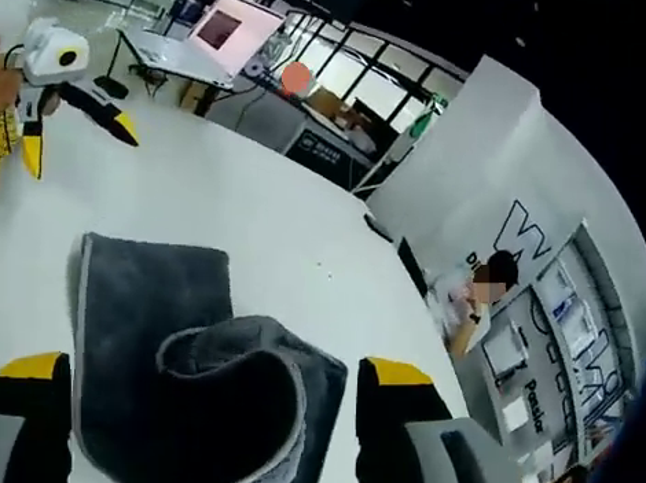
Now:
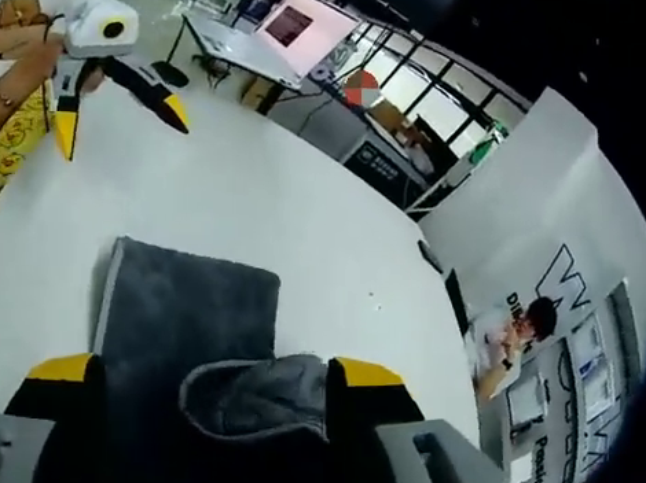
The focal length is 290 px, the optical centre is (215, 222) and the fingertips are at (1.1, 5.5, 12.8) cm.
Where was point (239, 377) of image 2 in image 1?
[204, 333]
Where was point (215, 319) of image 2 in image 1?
[178, 294]
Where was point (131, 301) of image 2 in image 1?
[104, 285]
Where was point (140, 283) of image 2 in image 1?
[110, 270]
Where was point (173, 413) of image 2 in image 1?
[154, 375]
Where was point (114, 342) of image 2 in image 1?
[94, 322]
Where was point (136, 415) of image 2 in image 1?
[122, 383]
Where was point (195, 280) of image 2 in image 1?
[157, 264]
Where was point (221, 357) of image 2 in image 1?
[189, 325]
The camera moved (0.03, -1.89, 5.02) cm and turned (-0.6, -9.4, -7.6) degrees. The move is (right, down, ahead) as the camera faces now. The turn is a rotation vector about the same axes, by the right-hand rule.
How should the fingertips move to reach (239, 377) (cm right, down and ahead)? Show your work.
In image 1: (204, 333)
Lens distortion: too large to triangulate
Depth by eye ≈ 21.4 cm
Right of the camera ≈ 2.0 cm
Down from the camera ≈ 12.8 cm
From the fingertips = (right, down, depth) − fingertips = (2.0, 12.8, 21.4) − (1.1, 5.5, 12.8) = (0.9, 7.3, 8.6) cm
Between the fingers? no
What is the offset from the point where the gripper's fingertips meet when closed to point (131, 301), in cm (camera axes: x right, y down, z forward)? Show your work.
In image 1: (104, 285)
Lens distortion: small
Corrected for the turn = (104, 285) rotated by (0.6, 9.4, 7.6) degrees = (149, 267)
Parallax in y = 267 − 301 = -34 px
Pixels from centre = 267 − 222 = 45 px
Depth = (focal length × move down − pixels from centre × move ahead) ÷ parallax = (290 × (-1.89) − 45 × 5.02) ÷ (-34) = (-548.1 − 225.9) ÷ (-34) = -774 ÷ (-34) = 22.8 cm
Right of the camera ≈ -7.0 cm
Down from the camera ≈ 6.5 cm
From the fingertips = (right, down, depth) − fingertips = (-7.0, 6.5, 22.8) − (1.1, 5.5, 12.8) = (-8.1, 1.0, 10.0) cm
Between the fingers? no
